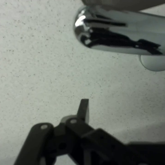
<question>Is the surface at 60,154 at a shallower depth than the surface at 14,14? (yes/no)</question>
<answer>yes</answer>
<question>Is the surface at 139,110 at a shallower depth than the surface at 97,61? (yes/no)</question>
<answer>no</answer>
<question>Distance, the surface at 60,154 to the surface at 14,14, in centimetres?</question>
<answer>19.5</answer>
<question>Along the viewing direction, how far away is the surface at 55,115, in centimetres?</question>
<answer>31.8</answer>
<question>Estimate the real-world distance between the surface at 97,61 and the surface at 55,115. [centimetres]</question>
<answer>13.2</answer>
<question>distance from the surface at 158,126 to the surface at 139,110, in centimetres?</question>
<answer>5.6</answer>
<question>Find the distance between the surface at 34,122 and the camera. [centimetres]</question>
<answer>32.7</answer>
